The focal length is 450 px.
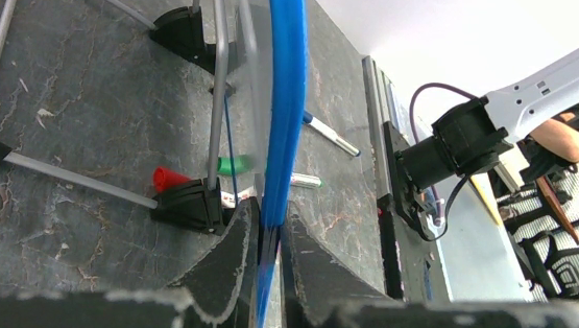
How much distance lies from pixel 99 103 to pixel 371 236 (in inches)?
12.45

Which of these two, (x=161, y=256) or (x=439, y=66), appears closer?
(x=161, y=256)

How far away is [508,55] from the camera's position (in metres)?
0.878

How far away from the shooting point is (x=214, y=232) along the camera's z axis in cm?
28.4

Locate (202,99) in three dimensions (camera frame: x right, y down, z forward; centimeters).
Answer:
(-6.7, -5.0, 34.8)

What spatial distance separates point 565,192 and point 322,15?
2.610m

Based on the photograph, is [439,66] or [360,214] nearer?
[360,214]

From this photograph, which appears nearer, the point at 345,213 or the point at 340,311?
the point at 340,311

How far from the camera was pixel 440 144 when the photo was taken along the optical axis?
1.990 ft

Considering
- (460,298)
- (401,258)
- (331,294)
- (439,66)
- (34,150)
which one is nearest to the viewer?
(331,294)

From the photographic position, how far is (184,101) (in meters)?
0.328

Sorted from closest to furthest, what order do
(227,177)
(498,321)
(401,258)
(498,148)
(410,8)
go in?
1. (498,321)
2. (227,177)
3. (401,258)
4. (498,148)
5. (410,8)

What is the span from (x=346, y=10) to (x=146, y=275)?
27.42 inches

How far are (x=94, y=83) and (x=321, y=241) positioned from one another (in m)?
0.223

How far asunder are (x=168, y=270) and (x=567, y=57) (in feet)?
1.651

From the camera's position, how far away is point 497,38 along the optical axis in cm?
85.2

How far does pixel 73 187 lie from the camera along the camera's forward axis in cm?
22.1

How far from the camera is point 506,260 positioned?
957 mm

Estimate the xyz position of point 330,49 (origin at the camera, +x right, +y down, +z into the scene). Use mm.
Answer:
(61, -175, 686)

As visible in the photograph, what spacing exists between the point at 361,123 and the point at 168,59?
35.4 cm

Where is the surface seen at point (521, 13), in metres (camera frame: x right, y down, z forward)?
(0.418, -0.273, 0.816)

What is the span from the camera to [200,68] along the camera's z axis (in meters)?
0.368

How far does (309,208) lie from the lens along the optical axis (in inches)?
15.77
